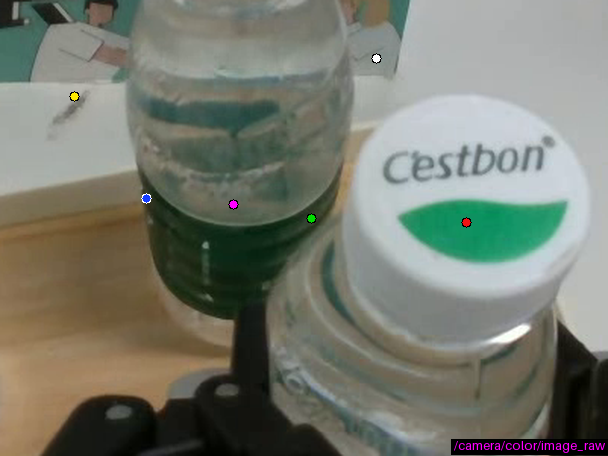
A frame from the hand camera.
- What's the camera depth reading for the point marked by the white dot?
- Approx. 385 mm.
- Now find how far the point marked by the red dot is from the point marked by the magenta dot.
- Approx. 104 mm.
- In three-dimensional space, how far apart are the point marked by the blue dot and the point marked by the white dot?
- Approx. 159 mm.
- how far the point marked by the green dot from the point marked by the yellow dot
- Approx. 172 mm.
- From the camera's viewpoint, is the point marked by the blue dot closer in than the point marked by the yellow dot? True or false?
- True.
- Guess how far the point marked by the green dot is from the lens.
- Approx. 252 mm.
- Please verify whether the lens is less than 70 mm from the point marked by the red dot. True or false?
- False.
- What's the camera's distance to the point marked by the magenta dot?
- Approx. 233 mm.
